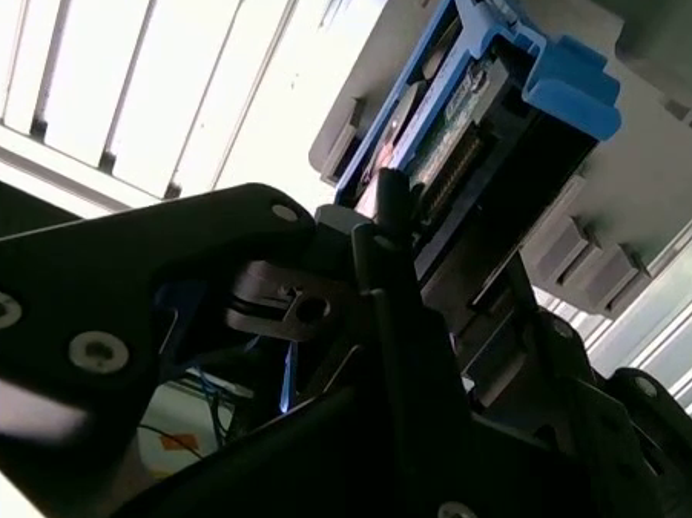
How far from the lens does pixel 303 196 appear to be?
1.175 ft

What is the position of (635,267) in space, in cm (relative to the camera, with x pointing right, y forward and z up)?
(16.3, 32.9, -0.5)

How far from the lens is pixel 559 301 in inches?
14.72

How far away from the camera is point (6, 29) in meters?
0.328

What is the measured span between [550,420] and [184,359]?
0.062 metres

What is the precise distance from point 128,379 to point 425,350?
0.042 metres

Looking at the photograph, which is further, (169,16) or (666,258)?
(666,258)

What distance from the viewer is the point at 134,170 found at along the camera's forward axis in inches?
14.24

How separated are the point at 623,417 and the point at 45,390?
84mm

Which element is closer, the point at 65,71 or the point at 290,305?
the point at 290,305

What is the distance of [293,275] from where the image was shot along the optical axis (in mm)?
109

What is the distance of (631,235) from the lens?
339mm

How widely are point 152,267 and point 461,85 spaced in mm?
96

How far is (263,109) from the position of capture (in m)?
0.334

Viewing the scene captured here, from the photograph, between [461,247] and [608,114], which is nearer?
[608,114]

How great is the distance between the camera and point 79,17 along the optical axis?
12.61 inches

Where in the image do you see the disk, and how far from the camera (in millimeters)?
(494, 120), 125 millimeters

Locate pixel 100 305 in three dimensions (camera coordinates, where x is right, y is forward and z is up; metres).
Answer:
(-0.031, 0.078, -0.006)
